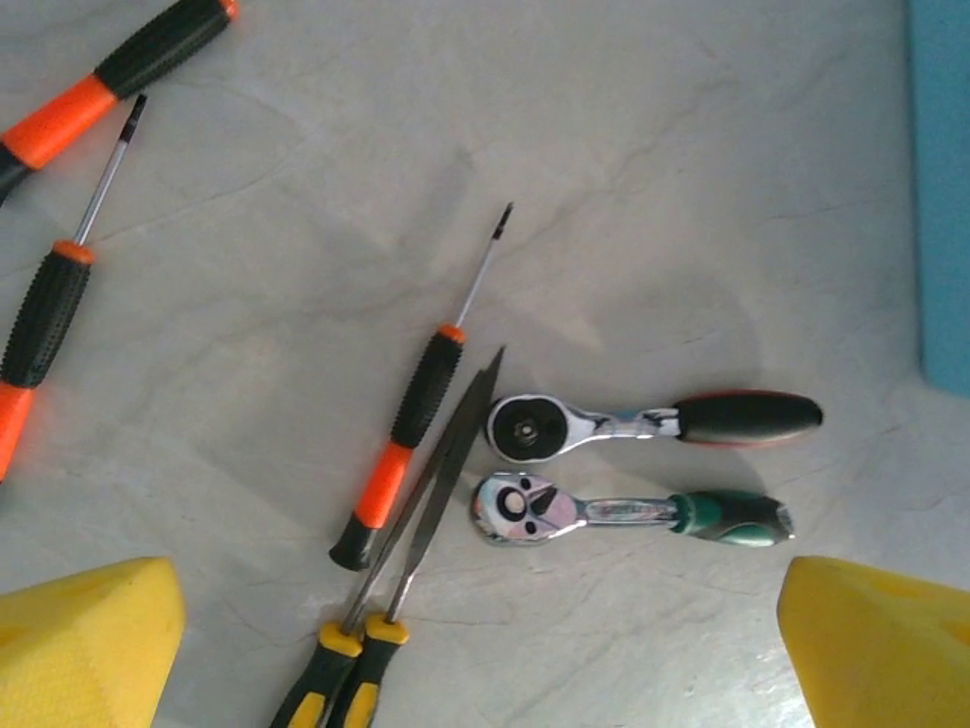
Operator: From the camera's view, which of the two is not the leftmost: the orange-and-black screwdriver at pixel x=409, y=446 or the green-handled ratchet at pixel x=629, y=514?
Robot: the green-handled ratchet
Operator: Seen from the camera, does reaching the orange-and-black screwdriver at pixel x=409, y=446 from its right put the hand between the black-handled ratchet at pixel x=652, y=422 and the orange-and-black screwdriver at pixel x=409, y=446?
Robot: yes
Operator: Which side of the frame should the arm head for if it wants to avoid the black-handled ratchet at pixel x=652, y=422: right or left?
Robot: left
